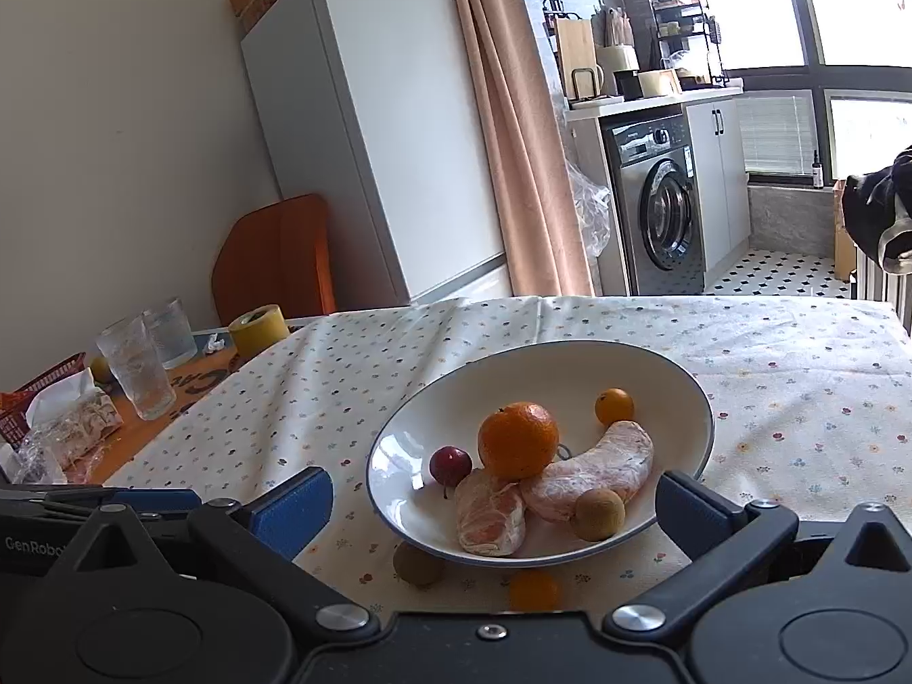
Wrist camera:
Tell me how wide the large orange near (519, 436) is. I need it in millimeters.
43
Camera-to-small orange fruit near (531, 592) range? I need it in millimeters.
211
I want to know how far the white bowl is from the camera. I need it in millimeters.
363
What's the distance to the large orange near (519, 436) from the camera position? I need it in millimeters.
252
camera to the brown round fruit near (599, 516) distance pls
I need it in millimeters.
217
